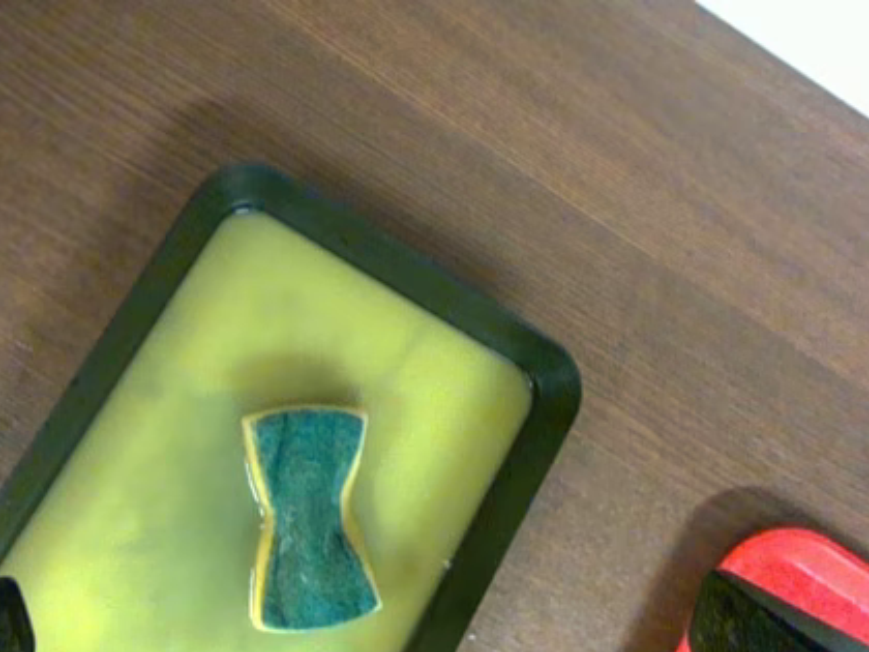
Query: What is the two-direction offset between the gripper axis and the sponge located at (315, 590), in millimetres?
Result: left 21 millimetres / down 130 millimetres
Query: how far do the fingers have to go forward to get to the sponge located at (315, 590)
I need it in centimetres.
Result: 13.9 centimetres
